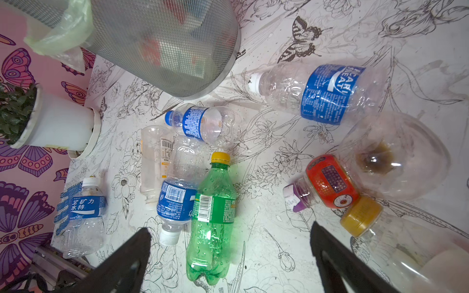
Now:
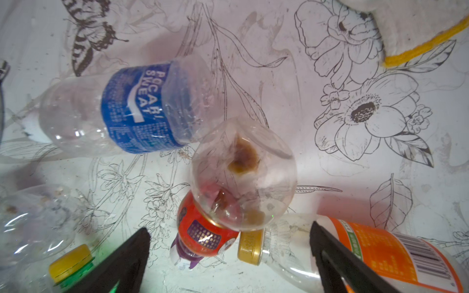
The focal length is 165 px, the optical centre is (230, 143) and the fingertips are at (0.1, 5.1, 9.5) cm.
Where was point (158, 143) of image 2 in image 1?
[331, 108]
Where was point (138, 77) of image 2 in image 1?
[342, 68]
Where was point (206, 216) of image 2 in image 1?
[342, 169]
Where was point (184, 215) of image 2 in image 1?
[320, 161]
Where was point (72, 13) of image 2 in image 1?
[294, 35]
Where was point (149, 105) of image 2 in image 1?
[345, 82]
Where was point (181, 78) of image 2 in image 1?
[373, 75]
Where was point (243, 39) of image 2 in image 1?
[418, 76]
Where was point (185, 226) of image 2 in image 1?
[319, 167]
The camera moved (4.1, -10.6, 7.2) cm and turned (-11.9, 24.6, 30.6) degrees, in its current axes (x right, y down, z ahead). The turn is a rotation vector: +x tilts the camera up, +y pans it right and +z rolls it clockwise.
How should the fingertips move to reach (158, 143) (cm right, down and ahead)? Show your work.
Match in image 1: (331, 108)
Lens distortion: small
Without the rotation = (331, 108) rotated by (11.9, -24.6, -30.6) degrees = (219, 50)
Disparity in y = 50 - 143 = -93 px
Pixels from centre = 50 - 143 = -93 px
Depth = (focal length * move down - pixels from centre * move ahead) / disparity = (165 * (-10.6) - (-93) * 7.2) / (-93) = (-1749 - (-669.6)) / (-93) = -1079.4 / (-93) = 11.6 cm
Right of the camera = (x - centre x) * depth / focal length = (158 - 230) * 11.6 / 165 = -5.1 cm
Down from the camera = (y - centre y) * depth / focal length = (143 - 143) * 11.6 / 165 = 0.0 cm
Offset = (right, down, depth) - fingertips = (-5.1, 0.0, 11.6) - (0.1, 5.1, 9.5) = (-5.2, -5.1, 2.1) cm
Between the fingers? no
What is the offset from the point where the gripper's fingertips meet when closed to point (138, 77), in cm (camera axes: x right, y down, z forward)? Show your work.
Match in image 1: (342, 68)
Lens distortion: small
Without the rotation = (342, 68) rotated by (11.9, -24.6, -30.6) degrees = (209, 5)
Disparity in y = 5 - 77 = -72 px
Pixels from centre = 5 - 143 = -138 px
Depth = (focal length * move down - pixels from centre * move ahead) / disparity = (165 * (-10.6) - (-138) * 7.2) / (-72) = (-1749 - (-993.6)) / (-72) = -755.4 / (-72) = 10.5 cm
Right of the camera ~ -5.8 cm
Down from the camera ~ -3.9 cm
Offset = (right, down, depth) - fingertips = (-5.8, -3.9, 10.5) - (0.1, 5.1, 9.5) = (-5.9, -9.0, 1.0) cm
Between the fingers? no
